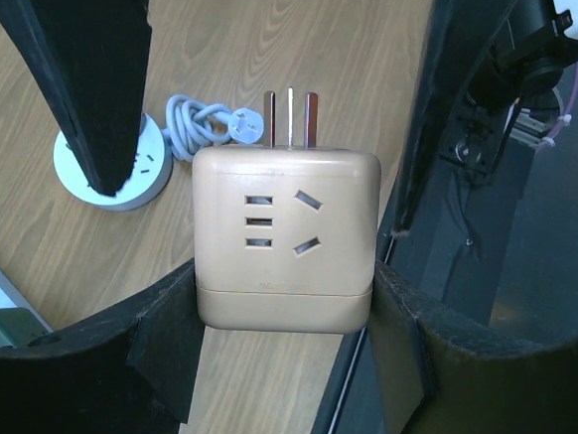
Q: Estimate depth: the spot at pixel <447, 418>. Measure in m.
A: About 0.067 meters.
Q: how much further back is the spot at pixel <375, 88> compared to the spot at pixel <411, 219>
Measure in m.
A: About 0.334 meters.
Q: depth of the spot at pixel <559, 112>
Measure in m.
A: About 0.456 meters.
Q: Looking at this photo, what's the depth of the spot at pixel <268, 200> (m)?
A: About 0.115 meters.
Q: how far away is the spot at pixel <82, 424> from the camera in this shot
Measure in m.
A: About 0.066 meters.
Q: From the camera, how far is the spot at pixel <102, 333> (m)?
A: About 0.080 meters.
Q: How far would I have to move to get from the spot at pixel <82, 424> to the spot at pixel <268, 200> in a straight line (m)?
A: About 0.070 meters.
